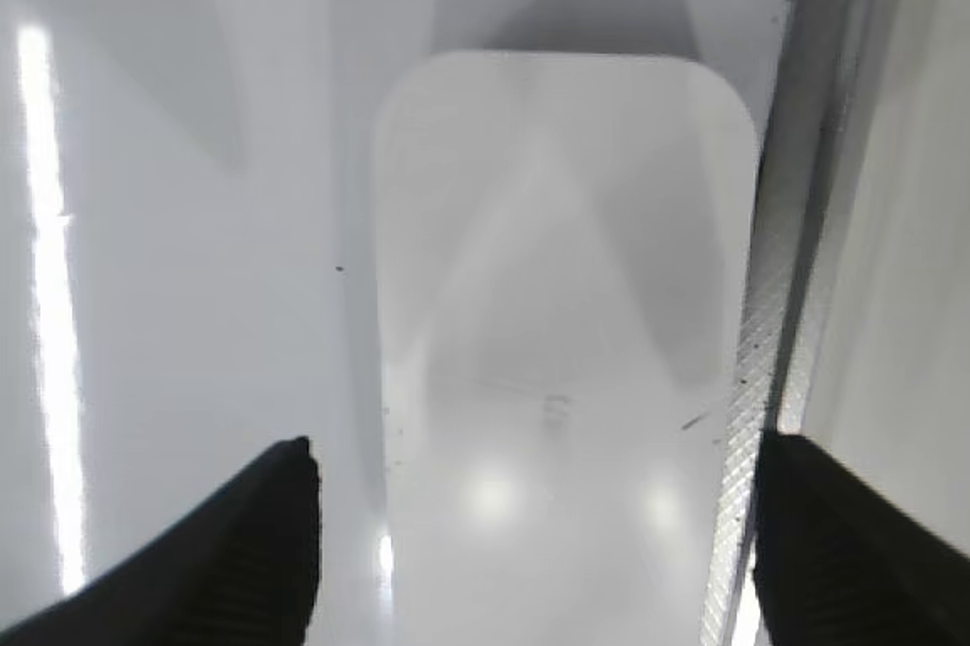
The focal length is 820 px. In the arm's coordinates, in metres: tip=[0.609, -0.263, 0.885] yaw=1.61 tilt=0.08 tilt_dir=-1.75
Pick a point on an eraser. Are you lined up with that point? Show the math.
Eraser: at (564, 364)
Spot straight below the gripper: (539, 418)
Gap right in the image: about 0.003 m
Gap up in the image: about 0.010 m
Image right, in the arm's axes = (cos(yaw), sin(yaw)) = (cos(1.61), sin(1.61)) = (-0.039, 0.999)
Image up, in the arm's axes = (-sin(yaw), cos(yaw)) = (-0.999, -0.039)
Move = gap right * image right + gap up * image up = 0.003 * (-0.039, 0.999) + 0.010 * (-0.999, -0.039) = (-0.010, 0.003) m
Target = tip + move = (0.609, -0.263) + (-0.010, 0.003) = (0.599, -0.260) m
Distance to move = sqrt((-0.010)^2 + 0.003^2) = 0.010 m
Lined up (within 0.02 m)? 0.010 < 0.02, so yes
